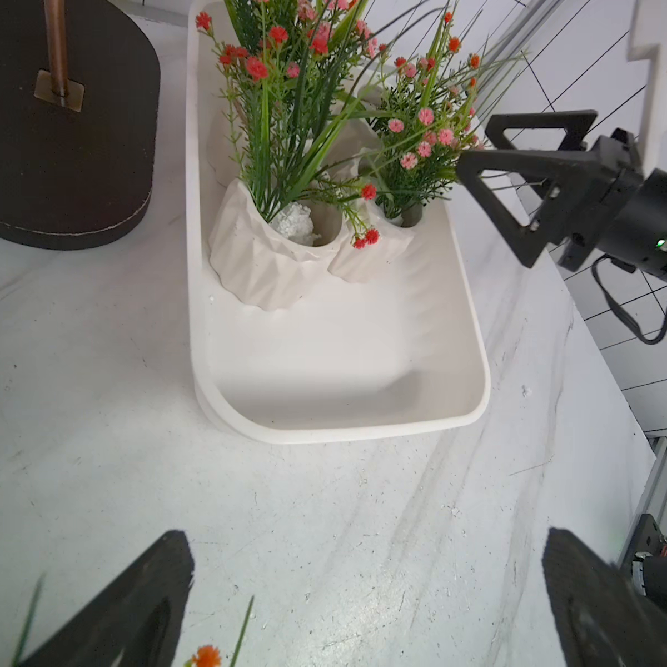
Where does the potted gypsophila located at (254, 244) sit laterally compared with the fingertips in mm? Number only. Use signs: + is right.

-69

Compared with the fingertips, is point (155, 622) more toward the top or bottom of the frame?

bottom

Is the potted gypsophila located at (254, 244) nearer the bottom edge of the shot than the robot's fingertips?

no

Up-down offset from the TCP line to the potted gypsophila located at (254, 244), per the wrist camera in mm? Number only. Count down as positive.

-25

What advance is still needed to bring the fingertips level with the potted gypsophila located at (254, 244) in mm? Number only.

188

